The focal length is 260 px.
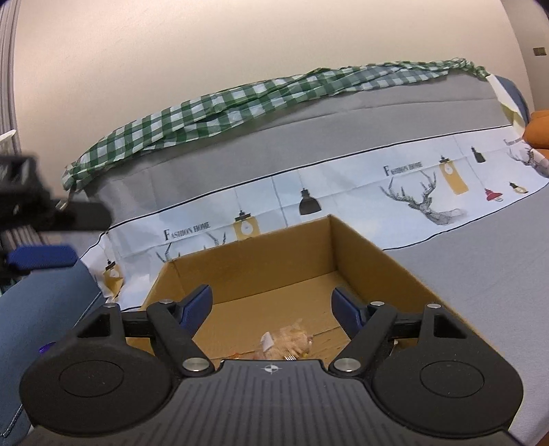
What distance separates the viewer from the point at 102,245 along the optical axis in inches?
21.99

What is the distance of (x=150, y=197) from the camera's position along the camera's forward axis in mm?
628

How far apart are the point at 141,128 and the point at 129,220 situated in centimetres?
25.7

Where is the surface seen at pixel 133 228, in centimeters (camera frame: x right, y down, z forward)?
(-36.6, -0.4, 61.4)

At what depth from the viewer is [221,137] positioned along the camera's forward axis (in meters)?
0.62

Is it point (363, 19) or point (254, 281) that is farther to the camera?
point (363, 19)

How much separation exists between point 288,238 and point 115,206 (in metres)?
0.51

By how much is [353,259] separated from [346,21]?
845 millimetres

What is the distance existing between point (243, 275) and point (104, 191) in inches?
19.74

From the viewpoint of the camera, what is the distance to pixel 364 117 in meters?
0.63

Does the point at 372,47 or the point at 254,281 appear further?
the point at 372,47

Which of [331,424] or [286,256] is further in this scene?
[286,256]

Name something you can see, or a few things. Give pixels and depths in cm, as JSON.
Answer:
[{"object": "open cardboard box", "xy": [360, 260], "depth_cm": 31.7}]

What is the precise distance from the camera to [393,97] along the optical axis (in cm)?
63.4

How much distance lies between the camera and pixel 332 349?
27.4 cm

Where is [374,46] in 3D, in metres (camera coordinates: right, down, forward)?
(0.360, -0.642, 0.675)

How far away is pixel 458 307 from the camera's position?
278 mm

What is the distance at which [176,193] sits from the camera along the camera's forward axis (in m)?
0.63
